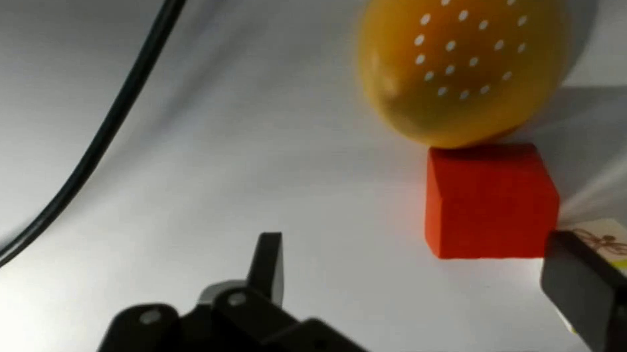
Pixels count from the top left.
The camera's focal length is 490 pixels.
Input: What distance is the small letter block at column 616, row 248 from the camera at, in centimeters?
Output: around 18.2 centimeters
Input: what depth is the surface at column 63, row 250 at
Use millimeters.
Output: around 223 millimeters
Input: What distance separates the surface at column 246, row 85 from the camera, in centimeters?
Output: around 18.8 centimeters
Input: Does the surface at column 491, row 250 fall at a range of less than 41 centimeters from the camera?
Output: yep
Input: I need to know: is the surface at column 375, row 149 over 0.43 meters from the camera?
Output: nope
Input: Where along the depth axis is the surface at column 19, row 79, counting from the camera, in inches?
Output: around 7.6 inches
